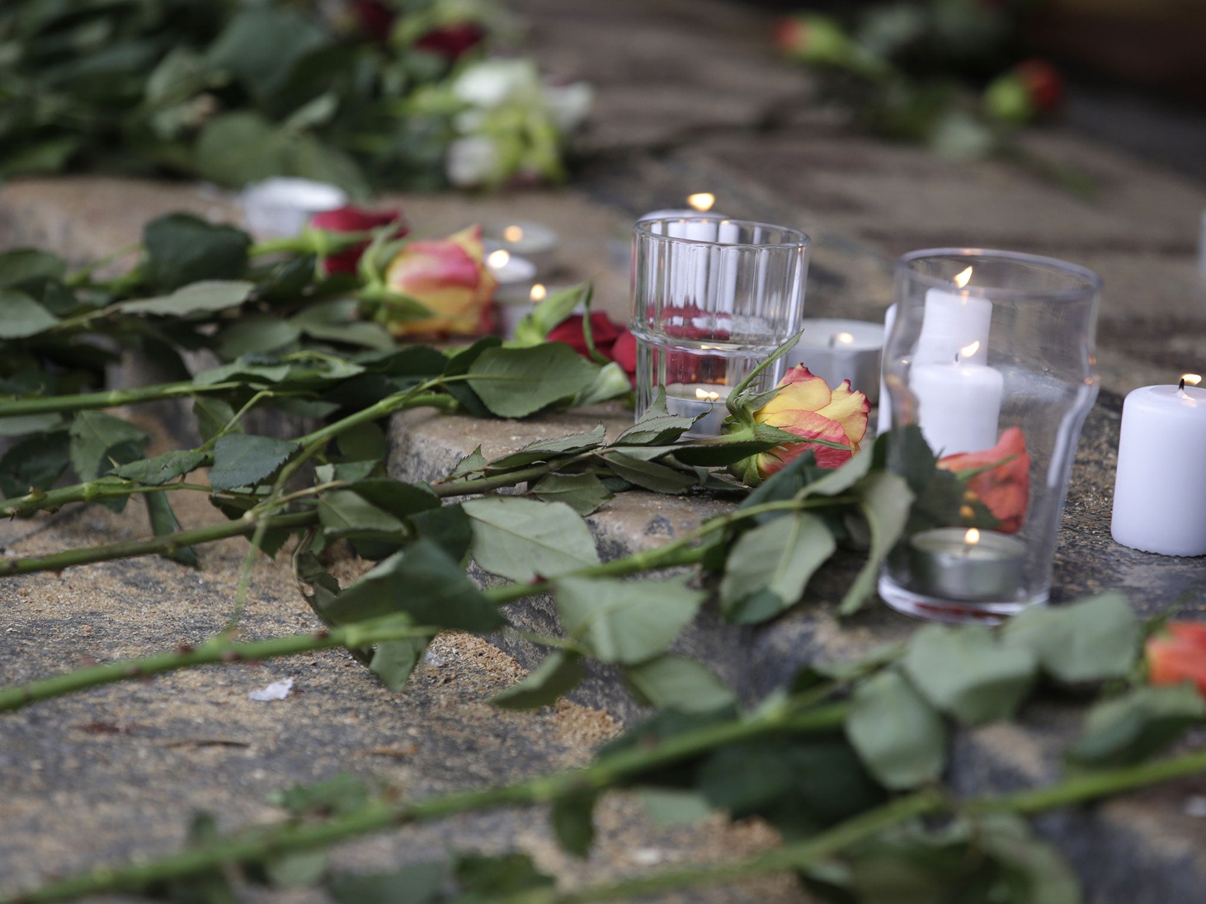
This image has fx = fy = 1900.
* **approx. length of the clear glass candle holder located at (984, 422):** 12.9 cm
* **range to the orange rose located at (813, 419):** 73.1 cm
* **the clear glass candle holder located at (984, 422) grip opening:** 6.9 cm
* **required jaw opening for the orange rose located at (813, 419):** 4.8 cm
* **the red rose located at (999, 478) depth:** 65.3 cm
* **physical length of the candle inside glass located at (966, 564):** 3.7 cm
